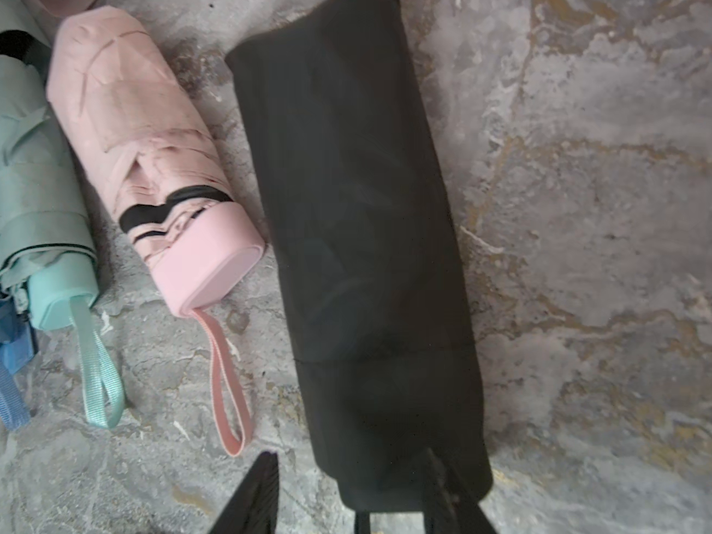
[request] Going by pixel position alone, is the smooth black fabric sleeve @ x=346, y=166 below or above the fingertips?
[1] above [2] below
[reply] 1
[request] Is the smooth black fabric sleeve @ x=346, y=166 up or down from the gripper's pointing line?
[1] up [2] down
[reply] 1
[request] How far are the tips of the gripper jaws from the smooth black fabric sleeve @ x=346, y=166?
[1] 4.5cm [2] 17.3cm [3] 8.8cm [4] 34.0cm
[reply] 3
